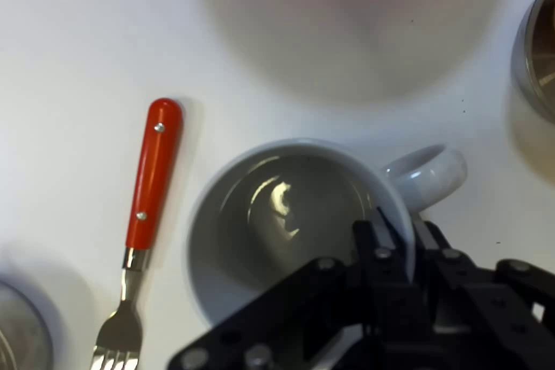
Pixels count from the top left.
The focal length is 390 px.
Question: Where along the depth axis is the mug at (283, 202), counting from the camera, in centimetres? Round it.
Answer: 21 cm

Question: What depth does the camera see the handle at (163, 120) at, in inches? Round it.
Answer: 9 in

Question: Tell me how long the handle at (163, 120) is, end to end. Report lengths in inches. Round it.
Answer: 3 in

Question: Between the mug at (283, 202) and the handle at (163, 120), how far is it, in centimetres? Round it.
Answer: 8 cm

